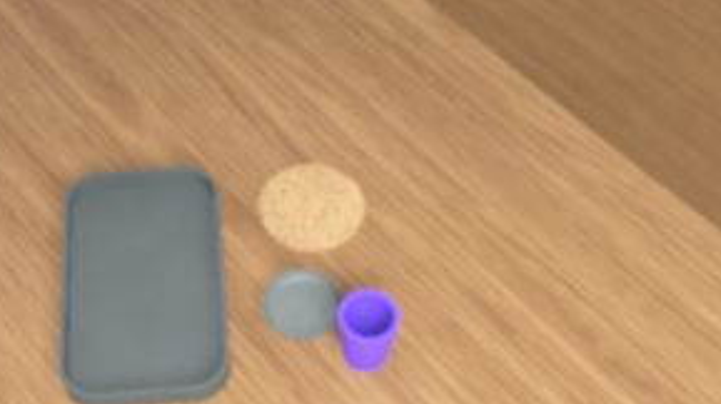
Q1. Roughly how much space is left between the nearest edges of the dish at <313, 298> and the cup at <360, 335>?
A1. About 1.0 cm.

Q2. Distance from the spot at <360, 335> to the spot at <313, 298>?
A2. About 5.2 cm.

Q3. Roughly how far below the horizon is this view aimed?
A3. About 52°.

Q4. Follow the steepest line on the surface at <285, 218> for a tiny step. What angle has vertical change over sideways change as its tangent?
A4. About 0°.

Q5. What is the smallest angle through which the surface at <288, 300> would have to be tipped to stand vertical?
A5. About 88°.

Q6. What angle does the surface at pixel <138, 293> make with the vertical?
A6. About 90°.

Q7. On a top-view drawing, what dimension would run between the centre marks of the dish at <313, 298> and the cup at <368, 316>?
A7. About 6.3 cm.

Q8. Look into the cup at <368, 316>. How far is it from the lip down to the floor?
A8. About 5.3 cm.

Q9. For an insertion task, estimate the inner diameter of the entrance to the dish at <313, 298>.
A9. About 6.4 cm.

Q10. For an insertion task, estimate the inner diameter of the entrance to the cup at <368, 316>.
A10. About 3.8 cm.

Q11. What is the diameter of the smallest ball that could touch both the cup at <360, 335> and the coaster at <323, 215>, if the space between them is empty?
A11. About 8.4 cm.

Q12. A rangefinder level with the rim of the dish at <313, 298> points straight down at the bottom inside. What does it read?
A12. About 0.9 cm.

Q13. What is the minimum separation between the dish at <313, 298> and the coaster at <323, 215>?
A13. About 2.6 cm.

